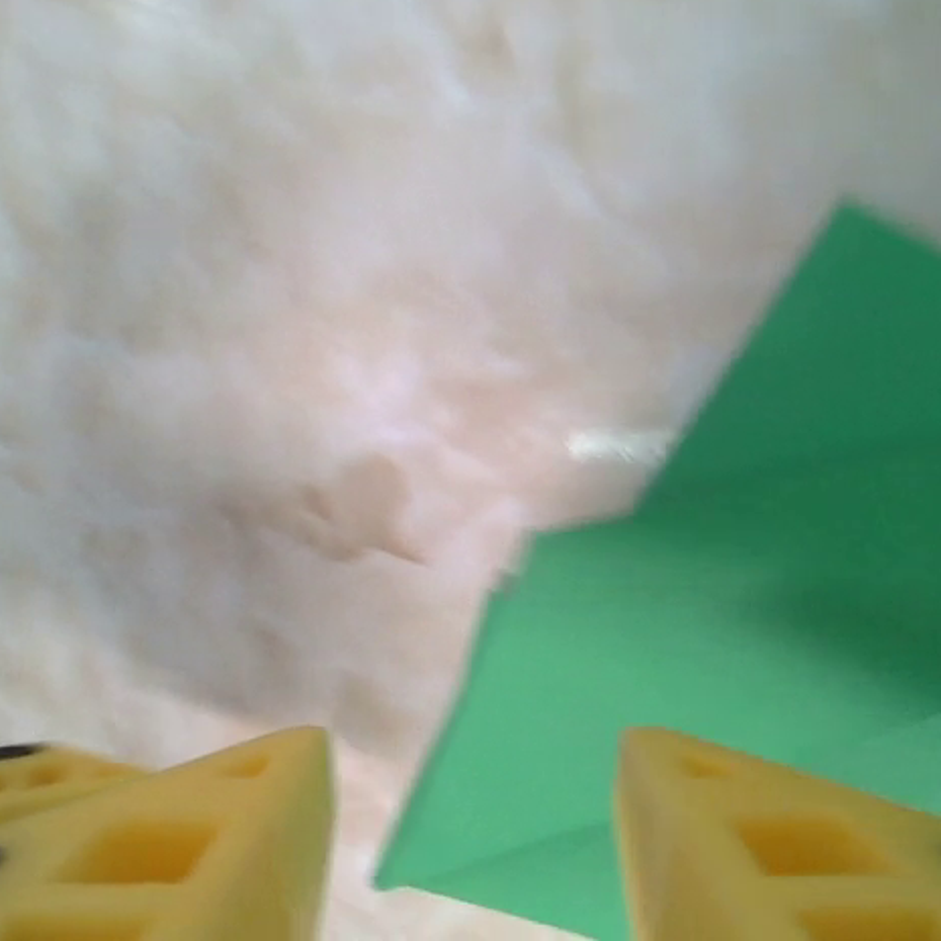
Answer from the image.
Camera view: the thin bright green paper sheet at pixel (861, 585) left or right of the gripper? right
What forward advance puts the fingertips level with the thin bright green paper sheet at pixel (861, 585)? roughly 3.4 centimetres
